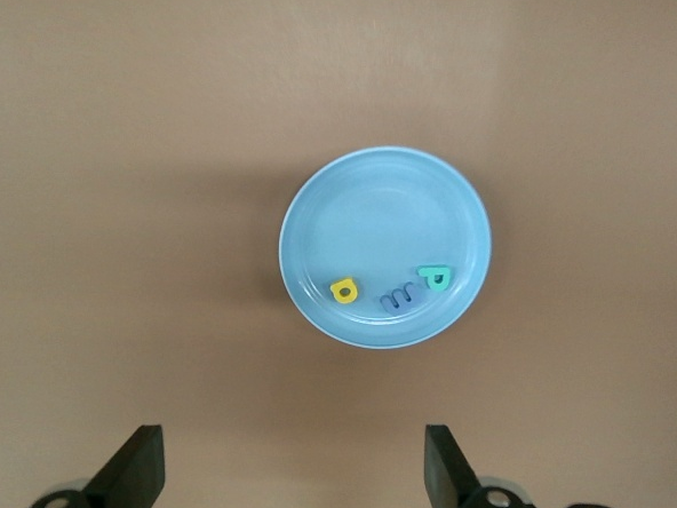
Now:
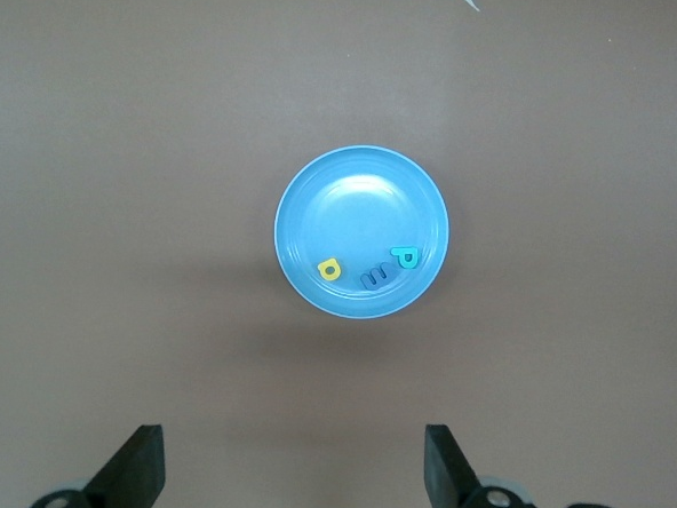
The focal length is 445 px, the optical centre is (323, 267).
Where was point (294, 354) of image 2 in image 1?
[301, 379]
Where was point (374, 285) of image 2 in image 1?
[396, 309]
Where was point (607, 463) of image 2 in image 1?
[642, 493]
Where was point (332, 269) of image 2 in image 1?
[347, 290]
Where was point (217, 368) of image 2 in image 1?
[214, 393]
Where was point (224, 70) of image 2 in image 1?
[214, 42]
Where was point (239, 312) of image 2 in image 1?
[238, 335]
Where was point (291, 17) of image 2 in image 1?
out of view
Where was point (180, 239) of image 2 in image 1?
[165, 252]
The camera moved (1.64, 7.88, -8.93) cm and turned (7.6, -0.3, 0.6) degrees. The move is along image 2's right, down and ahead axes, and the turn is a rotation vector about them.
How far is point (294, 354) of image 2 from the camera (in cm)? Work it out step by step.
Same point in image 1: (301, 379)
Lens distortion: small
With the camera's turn undone = (301, 379) rotated by (-7.6, 0.3, -0.6) degrees = (304, 445)
Shift in y = 445 - 354 = 91 px
Pixels from centre = 445 - 267 = 178 px
Depth = (focal length × move down - pixels from centre × move ahead) / shift = (445 × 7.88 - 178 × (-8.93)) / 91 = (3506.6 - (-1589.54)) / 91 = 5096.14 / 91 = 56.0 cm
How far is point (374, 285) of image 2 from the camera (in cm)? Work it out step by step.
Same point in image 1: (396, 309)
Lens distortion: small
With the camera's turn undone = (396, 309) rotated by (-7.6, 0.3, -0.6) degrees = (401, 369)
Shift in y = 369 - 285 = 84 px
Pixels from centre = 369 - 267 = 102 px
Depth = (focal length × move down - pixels from centre × move ahead) / shift = (445 × 7.88 - 102 × (-8.93)) / 84 = (3506.6 - (-910.86)) / 84 = 4417.46 / 84 = 52.6 cm
